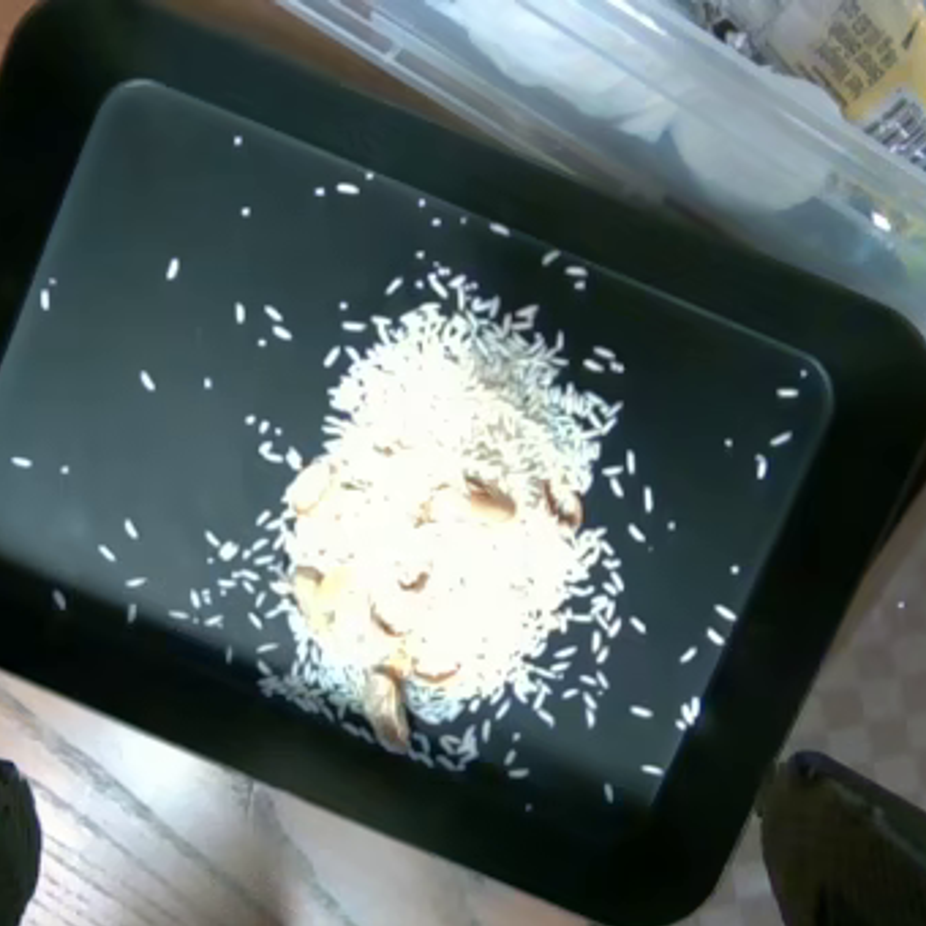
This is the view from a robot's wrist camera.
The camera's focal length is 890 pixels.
| the black tray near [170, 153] ahead of fingertips along the approach axis | 22.6 centimeters |
| gripper-frame up/down to the black tray | Up by 4.6 centimeters |
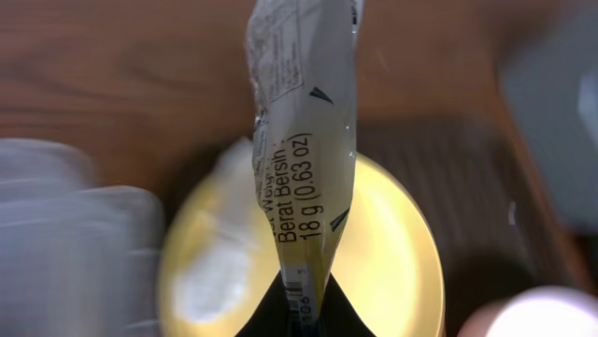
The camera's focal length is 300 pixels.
| gripper-frame up/down to the snack wrapper | Up by 4.7 centimeters |
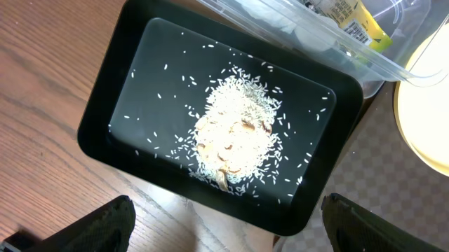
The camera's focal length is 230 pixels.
| gripper-frame up/down to the black tray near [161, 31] | Up by 5.5 centimeters |
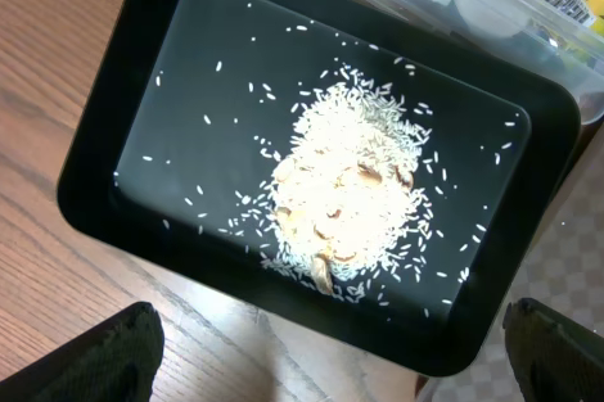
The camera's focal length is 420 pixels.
| gripper-frame up/down to the black tray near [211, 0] | Up by 5.5 centimeters |
